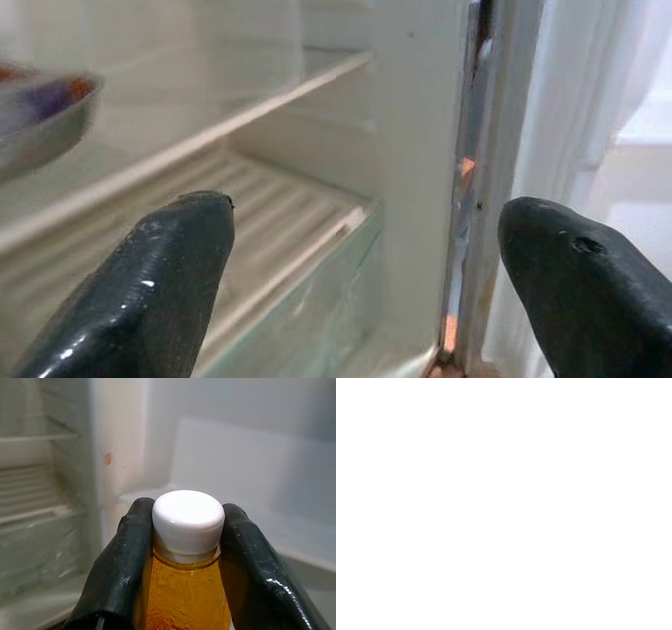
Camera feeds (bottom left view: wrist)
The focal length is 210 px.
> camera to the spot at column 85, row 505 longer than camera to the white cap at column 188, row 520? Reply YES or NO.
YES
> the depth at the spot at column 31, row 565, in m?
Estimated at 0.50 metres.
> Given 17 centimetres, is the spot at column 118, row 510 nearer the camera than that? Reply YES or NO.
NO
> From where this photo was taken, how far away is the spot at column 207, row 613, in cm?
Approximately 9 centimetres.
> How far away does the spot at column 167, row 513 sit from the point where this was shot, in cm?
Depth: 8 centimetres.
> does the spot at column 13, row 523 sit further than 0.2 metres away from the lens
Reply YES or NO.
YES
